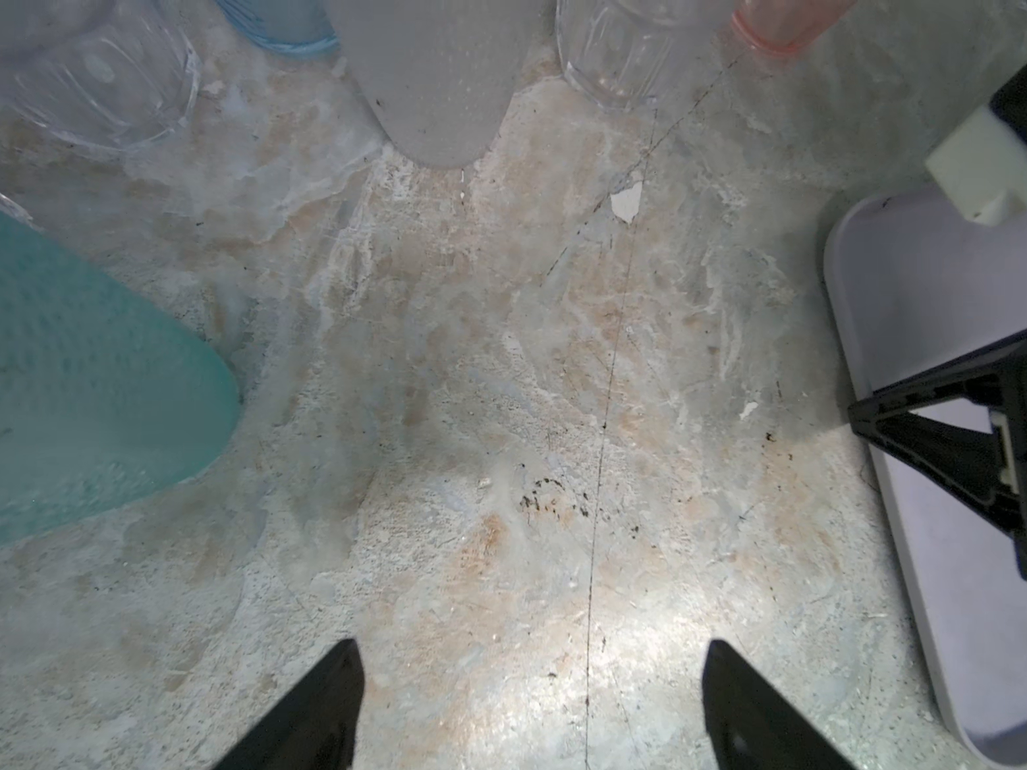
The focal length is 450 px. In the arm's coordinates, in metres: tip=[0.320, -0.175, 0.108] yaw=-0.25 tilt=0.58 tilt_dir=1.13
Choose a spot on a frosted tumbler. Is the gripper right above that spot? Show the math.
Frosted tumbler: at (74, 404)
Going straight down, the gripper lands at: (498, 555)
Error right in the picture ≈ -0.097 m
Error up in the picture ≈ 0.051 m
Picture right, in the arm's axes = (cos(yaw), sin(yaw)) = (cos(-0.25), sin(-0.25)) = (0.969, -0.247)
Picture up, in the arm's axes = (-sin(yaw), cos(yaw)) = (0.247, 0.969)
Move = error right · picture right + error up · picture up = -0.097 · (0.969, -0.247) + 0.051 · (0.247, 0.969) = (-0.081, 0.073) m
Target = tip + move = (0.320, -0.175) + (-0.081, 0.073) = (0.239, -0.102) m
Distance to move = √((-0.081)² + 0.073²) = 0.109 m
Lined up (within 0.02 m)? 0.109 ≥ 0.02, so no
